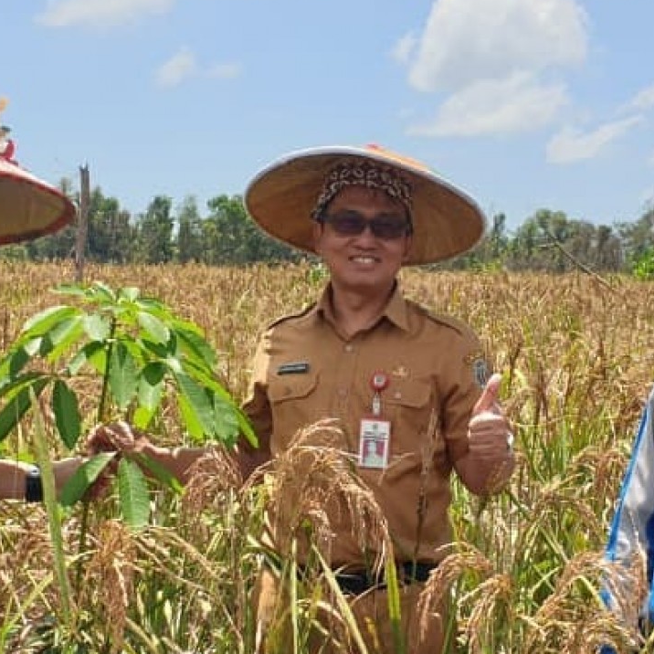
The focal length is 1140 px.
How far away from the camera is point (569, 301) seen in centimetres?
765

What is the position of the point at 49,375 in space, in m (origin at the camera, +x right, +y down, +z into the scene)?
(-0.52, 0.09, 2.12)

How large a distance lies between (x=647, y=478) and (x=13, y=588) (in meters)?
1.35

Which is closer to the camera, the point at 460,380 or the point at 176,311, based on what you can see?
the point at 460,380

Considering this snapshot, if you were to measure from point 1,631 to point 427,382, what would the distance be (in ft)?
4.14

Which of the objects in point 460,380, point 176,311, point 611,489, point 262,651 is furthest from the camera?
point 176,311

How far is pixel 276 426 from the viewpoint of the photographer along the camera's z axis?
8.53 feet

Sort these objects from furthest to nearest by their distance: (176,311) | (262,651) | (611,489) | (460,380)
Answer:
(176,311) > (611,489) > (460,380) > (262,651)

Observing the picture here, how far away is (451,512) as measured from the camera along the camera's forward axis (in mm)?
3001

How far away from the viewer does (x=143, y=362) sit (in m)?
2.19

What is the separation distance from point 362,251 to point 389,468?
48 cm

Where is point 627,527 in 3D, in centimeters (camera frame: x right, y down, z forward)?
(62, 41, 234)

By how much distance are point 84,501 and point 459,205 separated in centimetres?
117

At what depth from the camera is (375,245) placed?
8.30ft

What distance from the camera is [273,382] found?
261cm

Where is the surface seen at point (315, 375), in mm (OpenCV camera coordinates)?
(-26, 111, 2566)

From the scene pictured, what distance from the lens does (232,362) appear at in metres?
4.83

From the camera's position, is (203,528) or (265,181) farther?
(265,181)

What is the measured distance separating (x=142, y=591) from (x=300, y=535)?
47 centimetres

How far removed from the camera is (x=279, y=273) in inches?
438

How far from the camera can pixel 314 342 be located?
262cm

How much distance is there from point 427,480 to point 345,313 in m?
0.66

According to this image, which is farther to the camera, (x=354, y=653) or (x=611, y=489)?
(x=611, y=489)
